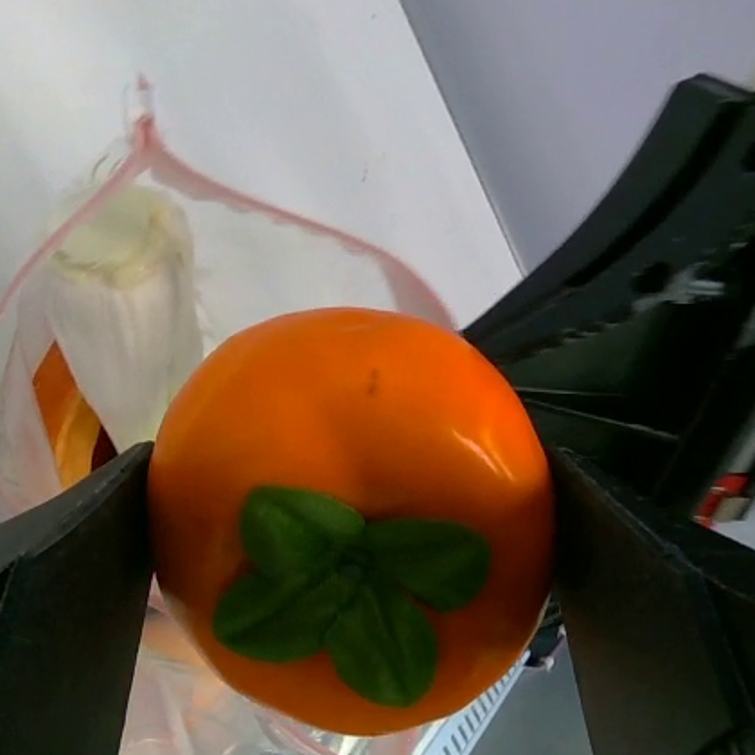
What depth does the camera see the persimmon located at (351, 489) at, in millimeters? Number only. 113
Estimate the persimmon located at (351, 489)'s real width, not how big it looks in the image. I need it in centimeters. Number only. 7.1
